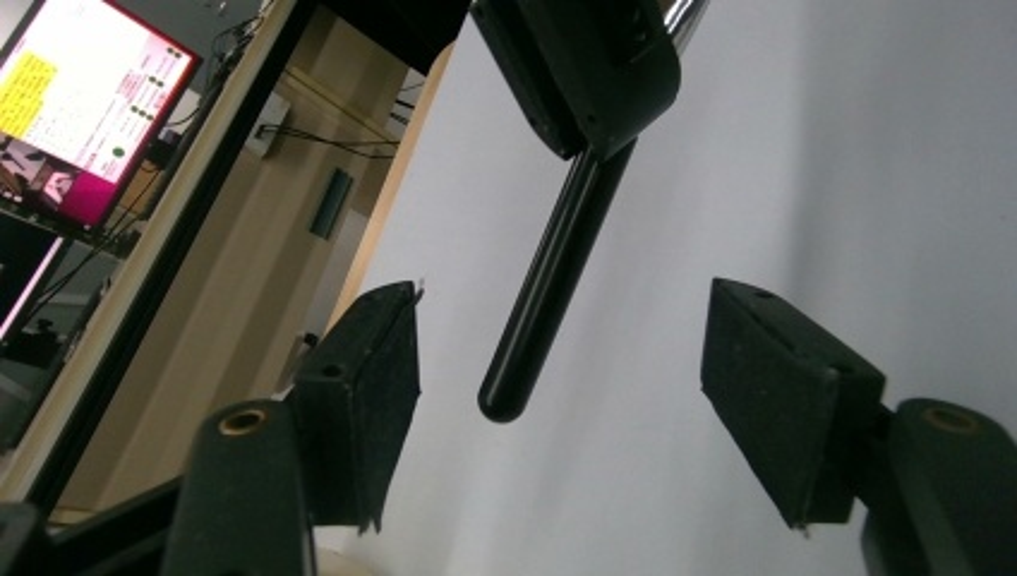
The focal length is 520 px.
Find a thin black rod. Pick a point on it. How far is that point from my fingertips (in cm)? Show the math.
Where the fingertips would meet: at (553, 321), depth: about 11.4 cm
Thin black rod: at (540, 301), depth: about 12.3 cm
Ahead = object depth - fingertip depth = 12.3 - 11.4 = 0.9 cm
Right of the fingertips: about -0.2 cm
Down from the fingertips: about -0.4 cm
Distance = sqrt(ahead^2 + right^2 + down^2) = sqrt(0.9^2 + (-0.2)^2 + (-0.4)^2) = 1.0 cm
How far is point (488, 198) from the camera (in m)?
0.338
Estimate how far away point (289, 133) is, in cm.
143.7
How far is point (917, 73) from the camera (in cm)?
16.7
